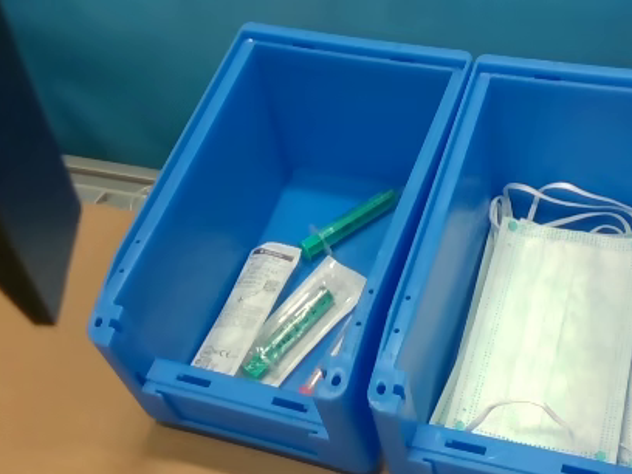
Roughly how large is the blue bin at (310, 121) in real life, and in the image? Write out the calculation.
Actual size ~ 26.0 cm
Edge pixels: (224, 438), (315, 34)
Size in pixels = sqrt((315 - 224)**2 + (438 - 34)**2) = 414 px
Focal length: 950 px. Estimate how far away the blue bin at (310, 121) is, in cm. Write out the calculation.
Distance = focal length * actual size / size in pixels = 950 * 26.0 / 414 = 59.7 cm
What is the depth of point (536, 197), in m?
0.622
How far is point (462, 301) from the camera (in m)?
0.589
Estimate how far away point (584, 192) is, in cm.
60.9
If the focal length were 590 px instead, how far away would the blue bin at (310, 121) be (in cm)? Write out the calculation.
Distance = focal length * actual size / size in pixels = 590 * 26.0 / 414 = 37.1 cm
